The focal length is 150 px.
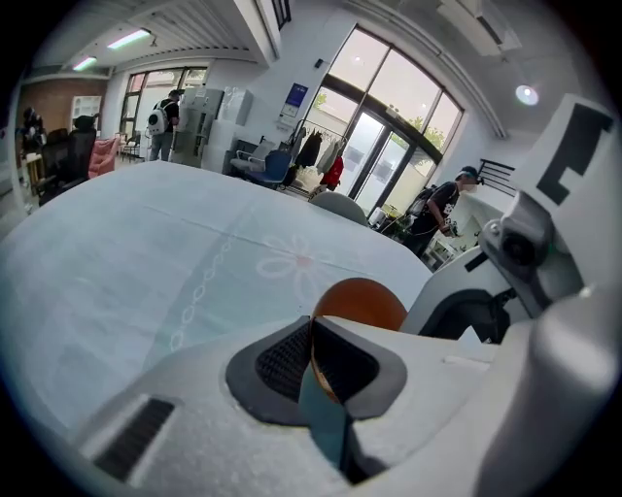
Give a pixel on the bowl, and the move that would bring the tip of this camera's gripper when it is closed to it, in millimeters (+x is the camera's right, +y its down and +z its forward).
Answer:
(361, 301), offset (43, 6, 30)

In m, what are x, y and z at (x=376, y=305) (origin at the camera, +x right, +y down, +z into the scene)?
(0.070, 0.065, 0.141)

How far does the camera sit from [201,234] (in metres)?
0.198

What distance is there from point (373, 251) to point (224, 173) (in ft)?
10.327

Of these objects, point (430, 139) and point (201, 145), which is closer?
point (201, 145)

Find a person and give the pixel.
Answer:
(439,209)

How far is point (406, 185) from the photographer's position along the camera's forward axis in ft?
11.299

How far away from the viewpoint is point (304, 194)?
3417mm

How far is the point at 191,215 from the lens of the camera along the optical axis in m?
0.221

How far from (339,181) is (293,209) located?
285.3 cm

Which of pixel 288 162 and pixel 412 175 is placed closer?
pixel 288 162

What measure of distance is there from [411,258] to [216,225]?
2.219 feet

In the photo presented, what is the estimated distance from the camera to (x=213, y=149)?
2.158 meters

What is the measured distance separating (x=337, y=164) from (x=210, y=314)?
10.276 feet

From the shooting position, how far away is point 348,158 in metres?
3.114

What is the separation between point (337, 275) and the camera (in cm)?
25.9

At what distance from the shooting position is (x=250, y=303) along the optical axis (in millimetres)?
153

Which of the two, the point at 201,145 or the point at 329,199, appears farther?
the point at 201,145

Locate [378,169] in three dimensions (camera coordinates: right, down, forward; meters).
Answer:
(1.699, -1.881, 3.253)
